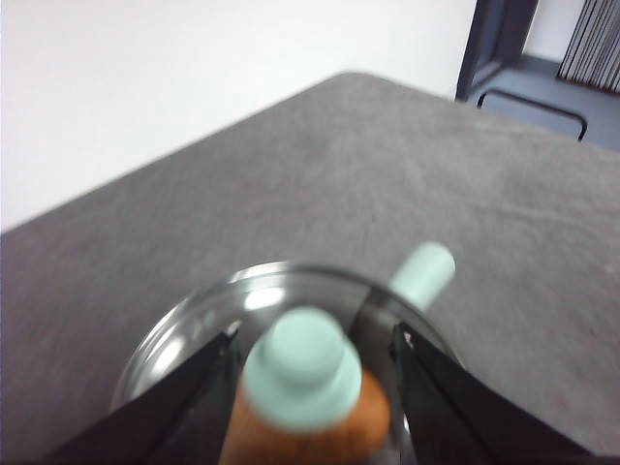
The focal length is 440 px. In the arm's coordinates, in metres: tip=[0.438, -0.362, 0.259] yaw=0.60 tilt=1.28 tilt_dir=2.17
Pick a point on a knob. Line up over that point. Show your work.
Knob: pixel (301, 373)
Going straight down, the gripper lands at: (318, 428)
Gap right in the image: about -0.006 m
Gap up in the image: about 0.010 m
Image right, in the arm's axes = (cos(yaw), sin(yaw)) = (cos(0.60), sin(0.60)) = (0.825, 0.565)
Image up, in the arm's axes = (-sin(yaw), cos(yaw)) = (-0.565, 0.825)
Move = gap right * image right + gap up * image up = -0.006 * (0.825, 0.565) + 0.010 * (-0.565, 0.825) = (-0.011, 0.005) m
Goal = tip + move = (0.438, -0.362) + (-0.011, 0.005) = (0.427, -0.357) m
Distance to move = sqrt((-0.011)^2 + 0.005^2) = 0.012 m
Lined up to begin with (within 0.02 m)? 0.012 < 0.02, so yes
